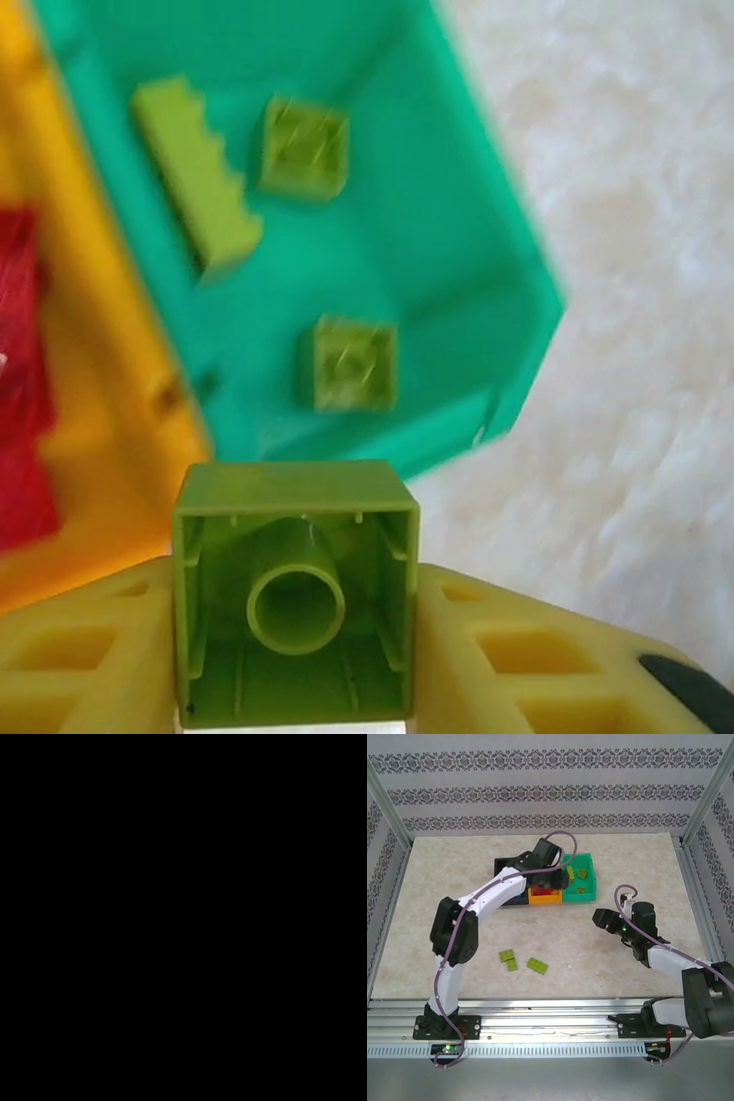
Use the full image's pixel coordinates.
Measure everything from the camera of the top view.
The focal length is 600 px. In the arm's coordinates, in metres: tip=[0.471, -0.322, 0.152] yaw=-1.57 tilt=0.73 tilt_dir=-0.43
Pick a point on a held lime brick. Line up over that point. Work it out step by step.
Held lime brick: pixel (294, 588)
Where the gripper would land: (296, 591)
Error right in the image ≈ -0.002 m
Error up in the image ≈ 0.002 m
Image right, in the arm's axes = (cos(yaw), sin(yaw)) = (cos(-1.57), sin(-1.57)) = (0.001, -1.000)
Image up, in the arm's axes = (-sin(yaw), cos(yaw)) = (1.000, 0.001)
Move = error right × image right + error up × image up = -0.002 × (0.001, -1.000) + 0.002 × (1.000, 0.001) = (0.002, 0.002) m
Target = tip + move = (0.471, -0.322) + (0.002, 0.002) = (0.473, -0.320) m
Distance to move = √(0.002² + 0.002²) = 0.003 m
Already lined up (within 0.02 m)? 0.003 < 0.02, so yes
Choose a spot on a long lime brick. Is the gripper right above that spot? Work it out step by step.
Long lime brick: pixel (197, 170)
Where the gripper would land: (296, 591)
Error right in the image ≈ -0.001 m
Error up in the image ≈ 0.121 m
Image right, in the arm's axes = (cos(yaw), sin(yaw)) = (cos(-1.57), sin(-1.57)) = (0.001, -1.000)
Image up, in the arm's axes = (-sin(yaw), cos(yaw)) = (1.000, 0.001)
Move = error right × image right + error up × image up = -0.001 × (0.001, -1.000) + 0.121 × (1.000, 0.001) = (0.121, 0.001) m
Target = tip + move = (0.471, -0.322) + (0.121, 0.001) = (0.592, -0.321) m
Distance to move = √(0.121² + 0.001²) = 0.121 m
Lined up (within 0.02 m)? 0.121 ≥ 0.02, so no
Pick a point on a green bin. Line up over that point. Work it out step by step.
Green bin: pixel (455, 275)
Where the gripper would land: (296, 591)
Error right in the image ≈ 0.090 m
Error up in the image ≈ 0.092 m
Image right, in the arm's axes = (cos(yaw), sin(yaw)) = (cos(-1.57), sin(-1.57)) = (0.001, -1.000)
Image up, in the arm's axes = (-sin(yaw), cos(yaw)) = (1.000, 0.001)
Move = error right × image right + error up × image up = 0.090 × (0.001, -1.000) + 0.092 × (1.000, 0.001) = (0.092, -0.090) m
Target = tip + move = (0.471, -0.322) + (0.092, -0.090) = (0.563, -0.412) m
Distance to move = √(0.092² + (-0.090)²) = 0.129 m
Already lined up (within 0.02 m)? 0.129 ≥ 0.02, so no
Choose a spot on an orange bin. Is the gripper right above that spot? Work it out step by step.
Orange bin: pixel (104, 306)
Where the gripper would land: (296, 591)
Error right in the image ≈ -0.029 m
Error up in the image ≈ 0.059 m
Image right, in the arm's axes = (cos(yaw), sin(yaw)) = (cos(-1.57), sin(-1.57)) = (0.001, -1.000)
Image up, in the arm's axes = (-sin(yaw), cos(yaw)) = (1.000, 0.001)
Move = error right × image right + error up × image up = -0.029 × (0.001, -1.000) + 0.059 × (1.000, 0.001) = (0.059, 0.029) m
Target = tip + move = (0.471, -0.322) + (0.059, 0.029) = (0.530, -0.293) m
Distance to move = √(0.059² + 0.029²) = 0.066 m
Lined up (within 0.02 m)? 0.066 ≥ 0.02, so no
